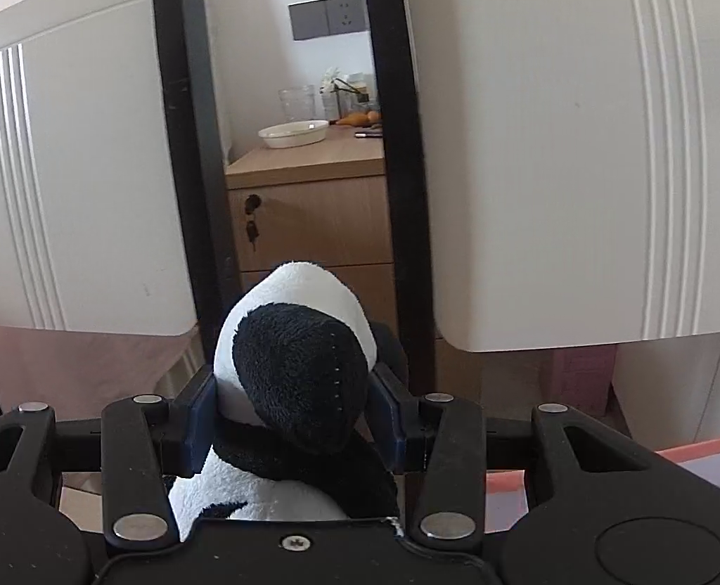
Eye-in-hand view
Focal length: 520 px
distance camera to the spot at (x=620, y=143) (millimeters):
251
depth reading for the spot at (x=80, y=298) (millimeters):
359
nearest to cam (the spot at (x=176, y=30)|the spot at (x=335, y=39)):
spot at (x=176, y=30)
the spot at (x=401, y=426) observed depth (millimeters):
96
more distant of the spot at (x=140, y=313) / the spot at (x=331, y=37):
spot at (x=331, y=37)
